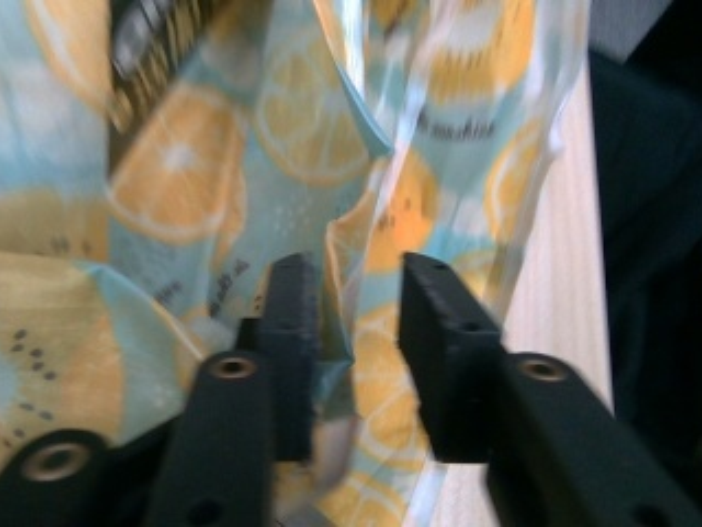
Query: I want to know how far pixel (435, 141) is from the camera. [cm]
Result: about 16.3 cm
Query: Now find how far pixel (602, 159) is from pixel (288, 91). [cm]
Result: about 19.3 cm
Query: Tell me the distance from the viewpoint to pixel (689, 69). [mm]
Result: about 309 mm
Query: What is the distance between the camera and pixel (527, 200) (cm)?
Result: about 16.8 cm
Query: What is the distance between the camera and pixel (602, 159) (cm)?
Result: about 25.3 cm
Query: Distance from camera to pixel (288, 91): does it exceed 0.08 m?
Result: yes
